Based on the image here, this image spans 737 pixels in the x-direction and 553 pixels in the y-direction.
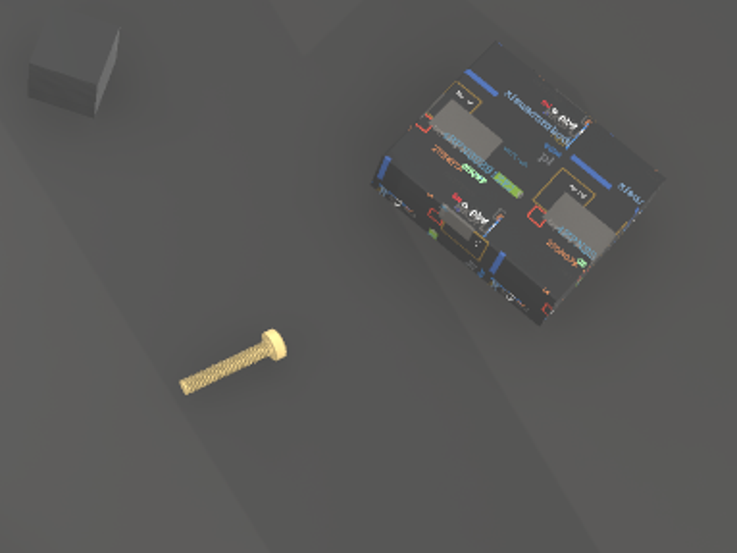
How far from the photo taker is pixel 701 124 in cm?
82.4

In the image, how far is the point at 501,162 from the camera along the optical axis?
30.27 inches

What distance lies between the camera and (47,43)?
75.5cm

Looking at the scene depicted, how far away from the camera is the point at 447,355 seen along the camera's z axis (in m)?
0.764

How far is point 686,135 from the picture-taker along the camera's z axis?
0.820 metres

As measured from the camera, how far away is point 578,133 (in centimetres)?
78.0
